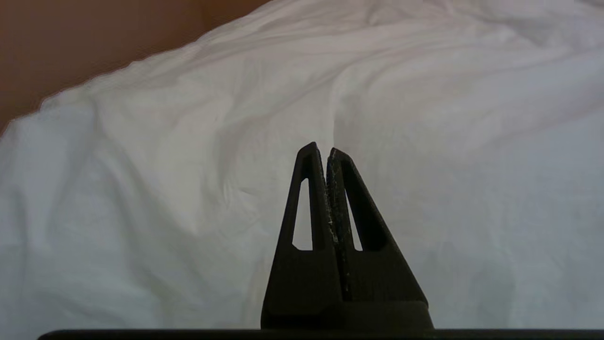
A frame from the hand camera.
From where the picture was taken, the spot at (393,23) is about 22.7 inches away.
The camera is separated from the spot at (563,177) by 9.9 inches.
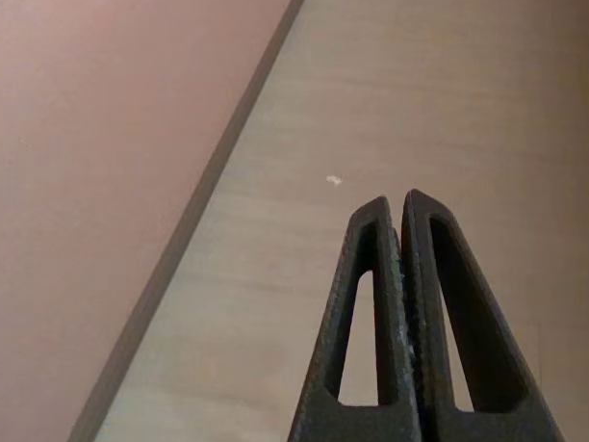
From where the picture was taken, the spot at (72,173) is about 28.7 inches away.
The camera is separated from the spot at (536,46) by 55.6 inches.
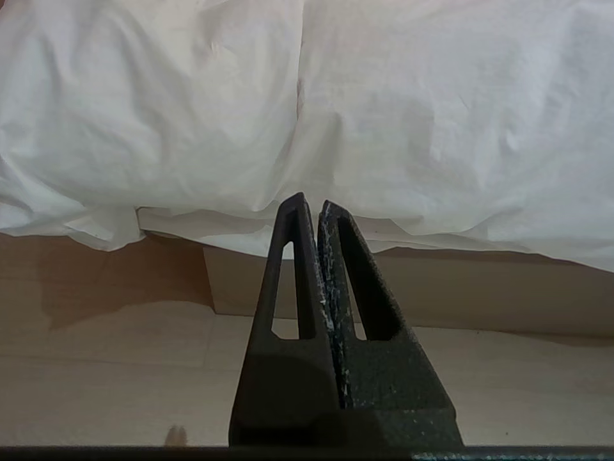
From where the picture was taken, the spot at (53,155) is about 17.1 inches away.
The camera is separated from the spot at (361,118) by 18.1 inches.
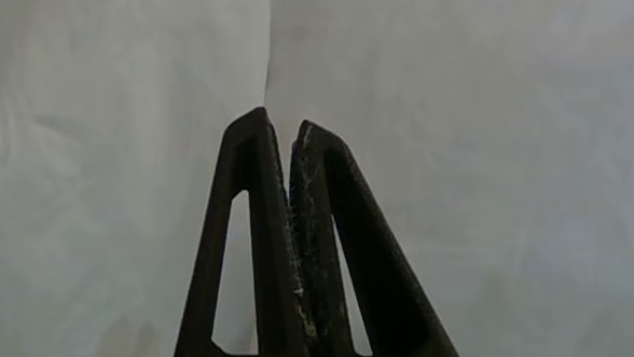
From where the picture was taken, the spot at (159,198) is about 10.5 inches away.
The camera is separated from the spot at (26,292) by 9.8 inches.
